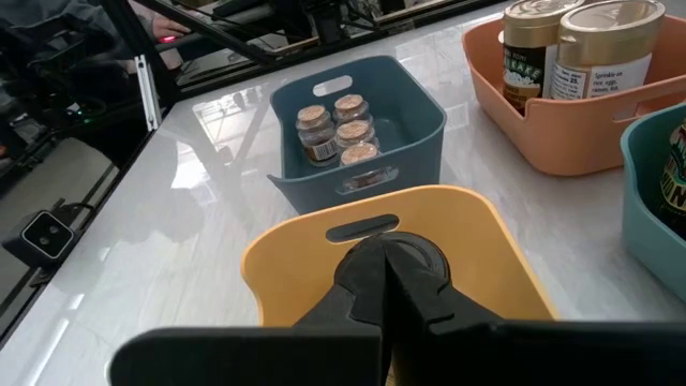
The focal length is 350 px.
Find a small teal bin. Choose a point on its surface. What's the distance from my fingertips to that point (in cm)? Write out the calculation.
Where the fingertips would meet: at (379, 253), depth ≈ 10.9 cm
Small teal bin: at (656, 246), depth ≈ 18.2 cm
Forward = object depth − fingertip depth = 18.2 − 10.9 = 7.3 cm
Right of the fingertips ≈ 15.4 cm
Down from the fingertips ≈ 0.9 cm
Distance = √(forward² + right² + down²) = √(7.3² + 15.4² + 0.9²) = 17.1 cm
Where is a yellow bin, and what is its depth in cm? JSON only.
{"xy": [292, 257], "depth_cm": 22.2}
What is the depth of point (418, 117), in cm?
31.5
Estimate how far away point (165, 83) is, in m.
0.728
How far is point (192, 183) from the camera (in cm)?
43.4
